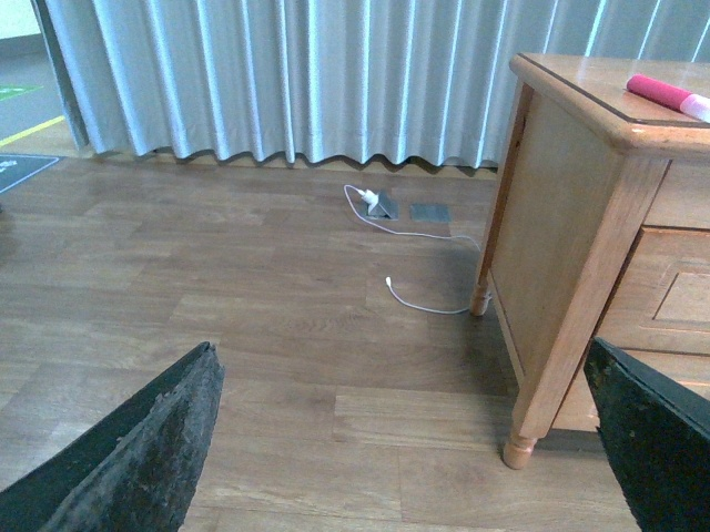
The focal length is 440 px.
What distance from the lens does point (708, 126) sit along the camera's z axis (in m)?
0.358

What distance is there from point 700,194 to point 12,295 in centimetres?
124.1

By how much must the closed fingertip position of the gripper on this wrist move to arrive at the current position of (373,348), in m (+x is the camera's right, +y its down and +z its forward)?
(0.027, 0.135, 0.791)

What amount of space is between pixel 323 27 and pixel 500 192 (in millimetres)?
989

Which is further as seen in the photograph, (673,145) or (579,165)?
(579,165)

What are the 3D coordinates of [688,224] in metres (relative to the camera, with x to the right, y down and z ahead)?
(0.313, -0.045, 0.412)

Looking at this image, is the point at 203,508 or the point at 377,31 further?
the point at 377,31

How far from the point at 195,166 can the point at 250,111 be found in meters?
0.297

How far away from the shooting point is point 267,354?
87.0 centimetres

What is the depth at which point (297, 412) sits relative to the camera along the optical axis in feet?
2.469

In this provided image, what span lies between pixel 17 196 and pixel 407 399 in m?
1.401

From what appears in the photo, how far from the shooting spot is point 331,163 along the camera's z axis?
1.749 meters

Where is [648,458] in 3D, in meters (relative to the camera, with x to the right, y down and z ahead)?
(0.053, 0.034, 0.079)

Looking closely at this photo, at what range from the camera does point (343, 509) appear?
615 mm

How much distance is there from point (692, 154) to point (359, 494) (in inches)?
22.32

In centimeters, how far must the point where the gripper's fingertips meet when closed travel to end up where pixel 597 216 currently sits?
40.1

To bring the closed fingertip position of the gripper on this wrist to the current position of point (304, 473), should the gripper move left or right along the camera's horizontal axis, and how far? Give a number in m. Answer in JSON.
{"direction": "left", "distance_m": 0.086}

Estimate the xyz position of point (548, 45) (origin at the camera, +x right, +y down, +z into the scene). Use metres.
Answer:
(0.632, -0.740, 1.432)

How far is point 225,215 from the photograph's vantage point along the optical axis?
52.96 inches

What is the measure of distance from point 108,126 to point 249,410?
1.412 meters

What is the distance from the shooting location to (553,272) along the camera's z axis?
54.0 cm

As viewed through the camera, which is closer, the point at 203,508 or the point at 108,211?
the point at 203,508

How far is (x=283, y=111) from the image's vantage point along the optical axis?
1575mm

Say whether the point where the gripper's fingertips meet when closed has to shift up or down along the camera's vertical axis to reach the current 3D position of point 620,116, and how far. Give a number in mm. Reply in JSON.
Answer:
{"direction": "up", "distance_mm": 153}

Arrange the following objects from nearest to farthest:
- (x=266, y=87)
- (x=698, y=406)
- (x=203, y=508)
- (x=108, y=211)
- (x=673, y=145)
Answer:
1. (x=698, y=406)
2. (x=673, y=145)
3. (x=203, y=508)
4. (x=108, y=211)
5. (x=266, y=87)

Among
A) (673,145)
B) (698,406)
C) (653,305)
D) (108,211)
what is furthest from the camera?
(108,211)

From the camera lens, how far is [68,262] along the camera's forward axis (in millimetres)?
1104
